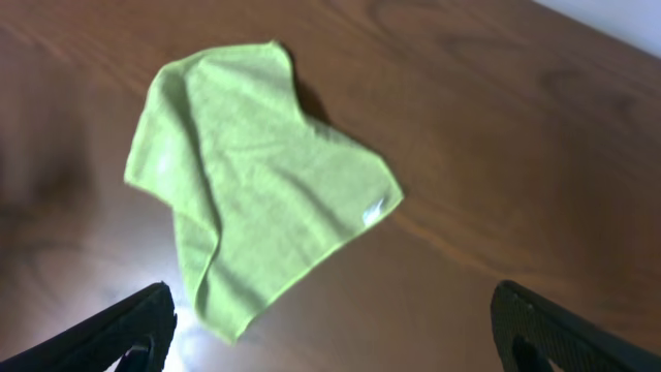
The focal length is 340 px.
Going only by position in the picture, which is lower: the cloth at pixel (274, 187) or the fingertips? In the picture, the fingertips appear lower than the cloth at pixel (274, 187).
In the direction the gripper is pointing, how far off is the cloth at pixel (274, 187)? Along the tool axis, the cloth at pixel (274, 187) sits beyond the tool tip by 11.4 inches.
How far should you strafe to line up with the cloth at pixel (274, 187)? Lining my fingers up with the cloth at pixel (274, 187) takes a sideways move of 2.6 inches to the left.
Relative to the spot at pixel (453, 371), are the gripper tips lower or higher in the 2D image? The gripper tips are higher in the 2D image.
